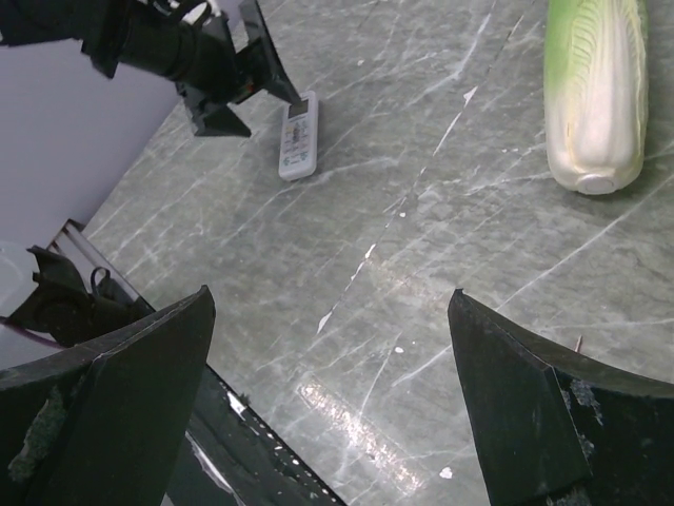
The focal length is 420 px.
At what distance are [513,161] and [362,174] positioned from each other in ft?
0.54

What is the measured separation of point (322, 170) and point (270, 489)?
0.35 meters

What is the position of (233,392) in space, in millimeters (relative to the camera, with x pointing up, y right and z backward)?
(-152, -119, -442)

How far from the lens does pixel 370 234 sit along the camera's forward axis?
0.45m

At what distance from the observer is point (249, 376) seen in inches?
17.38

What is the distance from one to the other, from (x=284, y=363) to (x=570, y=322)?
27.0 centimetres

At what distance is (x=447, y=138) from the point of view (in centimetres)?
45.7

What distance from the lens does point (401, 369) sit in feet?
1.23

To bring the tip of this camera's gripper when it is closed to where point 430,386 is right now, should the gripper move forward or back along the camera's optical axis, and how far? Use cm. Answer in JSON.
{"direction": "forward", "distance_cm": 21.1}

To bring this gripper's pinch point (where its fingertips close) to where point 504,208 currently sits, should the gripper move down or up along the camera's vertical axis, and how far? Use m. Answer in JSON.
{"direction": "up", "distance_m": 0.059}

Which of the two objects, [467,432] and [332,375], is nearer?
[467,432]

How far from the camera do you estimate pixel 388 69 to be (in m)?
0.54

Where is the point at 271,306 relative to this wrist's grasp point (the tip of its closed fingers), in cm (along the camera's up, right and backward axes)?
(-4.4, -7.7, -31.7)

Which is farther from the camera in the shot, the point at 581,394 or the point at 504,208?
the point at 504,208

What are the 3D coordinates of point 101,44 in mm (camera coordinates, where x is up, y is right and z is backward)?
(166, -196, -330)

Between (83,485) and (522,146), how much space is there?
43.3 cm

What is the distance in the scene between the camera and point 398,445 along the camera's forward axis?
1.152ft

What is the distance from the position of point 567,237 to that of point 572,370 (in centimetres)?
32.1

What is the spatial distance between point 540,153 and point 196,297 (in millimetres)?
376

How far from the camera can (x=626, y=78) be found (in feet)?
1.06

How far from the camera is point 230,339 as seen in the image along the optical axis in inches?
18.62

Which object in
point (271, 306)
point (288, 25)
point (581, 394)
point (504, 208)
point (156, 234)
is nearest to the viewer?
point (581, 394)

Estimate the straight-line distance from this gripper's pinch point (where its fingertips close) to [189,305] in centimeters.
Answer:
4.8

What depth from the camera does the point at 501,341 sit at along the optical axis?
100 mm

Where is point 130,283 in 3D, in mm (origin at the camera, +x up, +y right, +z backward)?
(-46, -308, -590)

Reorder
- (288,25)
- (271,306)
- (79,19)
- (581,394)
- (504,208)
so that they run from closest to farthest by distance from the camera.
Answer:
(581,394) → (79,19) → (504,208) → (271,306) → (288,25)

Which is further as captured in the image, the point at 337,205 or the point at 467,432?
the point at 337,205
